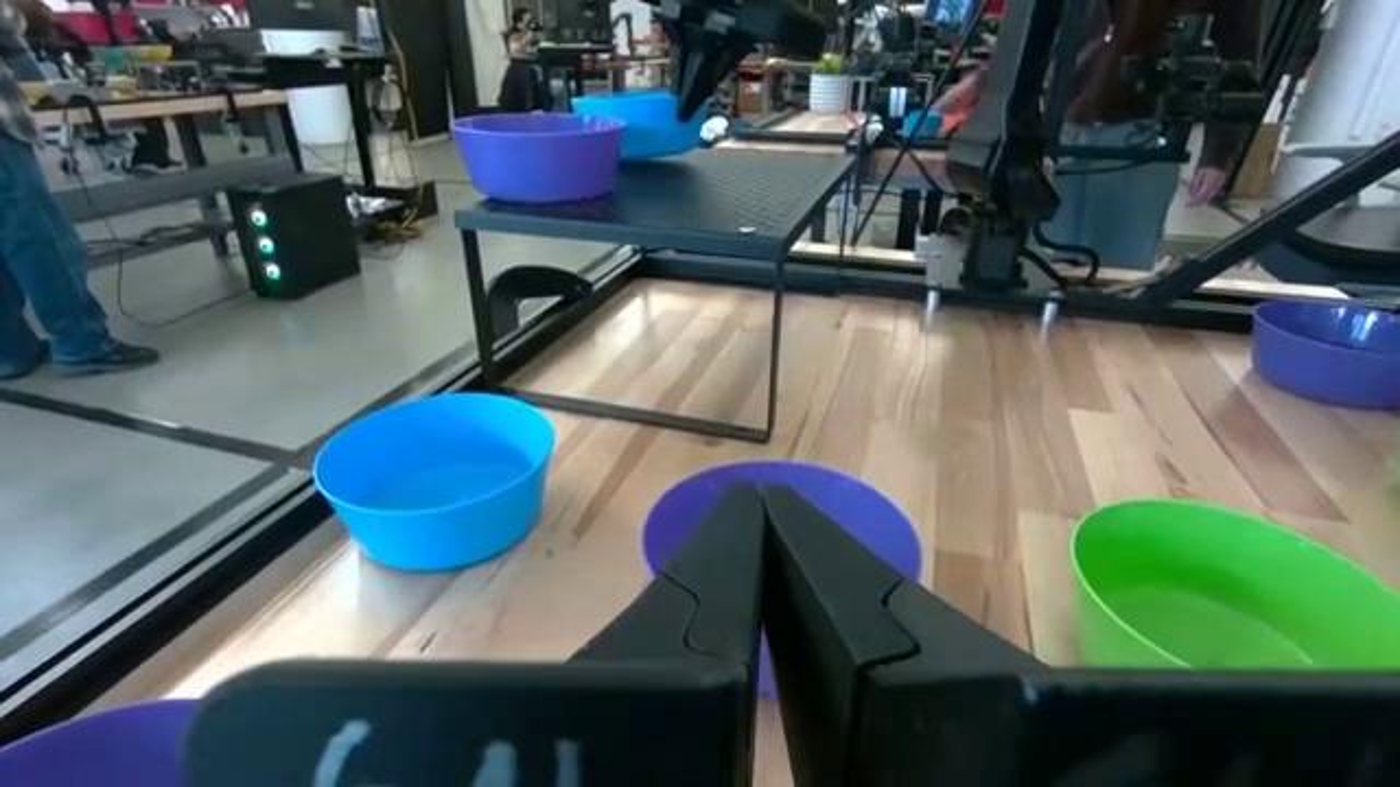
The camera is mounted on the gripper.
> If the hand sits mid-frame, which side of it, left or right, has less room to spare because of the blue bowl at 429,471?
Left.
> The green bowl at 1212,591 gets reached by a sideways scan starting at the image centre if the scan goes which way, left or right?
Right.
